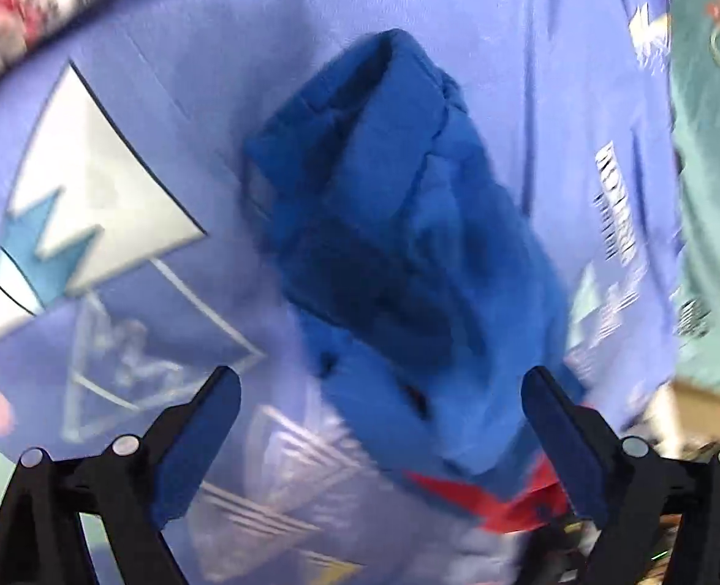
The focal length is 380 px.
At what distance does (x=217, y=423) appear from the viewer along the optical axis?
0.308 ft

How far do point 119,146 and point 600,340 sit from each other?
0.530m

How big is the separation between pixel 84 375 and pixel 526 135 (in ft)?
0.978

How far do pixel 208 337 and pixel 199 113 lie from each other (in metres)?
0.088

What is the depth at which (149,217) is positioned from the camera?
12.1 centimetres

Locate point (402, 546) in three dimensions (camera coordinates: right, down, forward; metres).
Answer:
(0.033, 0.218, 0.269)

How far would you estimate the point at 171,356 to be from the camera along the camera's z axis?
0.137m

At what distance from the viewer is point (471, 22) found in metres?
0.186

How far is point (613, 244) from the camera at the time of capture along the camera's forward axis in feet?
1.211

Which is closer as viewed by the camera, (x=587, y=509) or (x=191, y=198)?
(x=587, y=509)

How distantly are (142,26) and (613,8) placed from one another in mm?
439

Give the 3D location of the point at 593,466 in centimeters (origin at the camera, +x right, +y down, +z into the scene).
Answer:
(5.3, 4.1, 6.8)

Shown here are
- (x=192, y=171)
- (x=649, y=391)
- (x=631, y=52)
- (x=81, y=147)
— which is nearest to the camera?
(x=81, y=147)

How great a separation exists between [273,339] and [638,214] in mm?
471

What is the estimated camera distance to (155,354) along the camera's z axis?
5.24 inches

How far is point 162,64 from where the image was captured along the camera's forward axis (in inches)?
4.20

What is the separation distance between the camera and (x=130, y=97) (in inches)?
4.10

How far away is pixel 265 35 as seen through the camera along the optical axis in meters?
0.125

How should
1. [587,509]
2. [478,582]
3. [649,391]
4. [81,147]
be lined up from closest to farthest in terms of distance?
[587,509] < [81,147] < [478,582] < [649,391]

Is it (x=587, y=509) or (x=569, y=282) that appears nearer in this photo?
(x=587, y=509)

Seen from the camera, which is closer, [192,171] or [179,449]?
[179,449]

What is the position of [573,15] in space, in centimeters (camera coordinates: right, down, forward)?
(19.4, -25.1, 23.3)

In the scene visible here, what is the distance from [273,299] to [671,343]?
946 mm
